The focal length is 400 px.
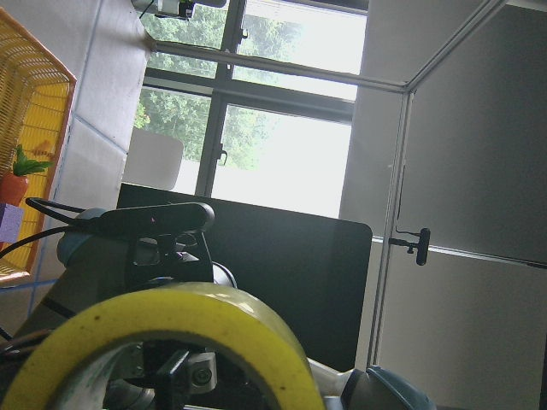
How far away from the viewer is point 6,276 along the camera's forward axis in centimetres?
66.5

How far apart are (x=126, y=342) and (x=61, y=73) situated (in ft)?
2.534

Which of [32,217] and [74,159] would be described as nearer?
[32,217]

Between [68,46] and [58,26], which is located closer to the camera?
[58,26]

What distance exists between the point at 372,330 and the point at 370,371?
0.658m

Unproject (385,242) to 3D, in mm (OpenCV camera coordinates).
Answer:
(356, 112, 1276)

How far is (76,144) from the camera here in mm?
975

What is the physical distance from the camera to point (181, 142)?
8.322 ft

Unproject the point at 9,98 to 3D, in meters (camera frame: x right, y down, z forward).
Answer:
(-0.459, -0.189, 0.688)

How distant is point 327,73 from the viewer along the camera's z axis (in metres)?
1.320

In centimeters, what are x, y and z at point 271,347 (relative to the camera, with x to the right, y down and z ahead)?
(-0.1, 4.4, 12.5)

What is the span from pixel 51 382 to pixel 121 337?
2.4 centimetres

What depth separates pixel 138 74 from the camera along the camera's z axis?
1318 mm

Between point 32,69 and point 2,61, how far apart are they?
6.2 cm

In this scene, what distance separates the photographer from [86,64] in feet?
3.145

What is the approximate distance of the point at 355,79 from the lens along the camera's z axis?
1.316 m

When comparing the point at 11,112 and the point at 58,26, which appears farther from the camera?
the point at 58,26

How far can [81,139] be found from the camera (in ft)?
3.267

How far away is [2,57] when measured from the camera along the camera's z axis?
0.650 meters

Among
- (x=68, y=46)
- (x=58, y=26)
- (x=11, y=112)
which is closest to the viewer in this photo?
(x=11, y=112)

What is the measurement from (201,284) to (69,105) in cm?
77.9

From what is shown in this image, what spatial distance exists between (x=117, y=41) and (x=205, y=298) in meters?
1.179

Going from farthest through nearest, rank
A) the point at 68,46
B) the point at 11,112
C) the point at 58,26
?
the point at 68,46, the point at 58,26, the point at 11,112
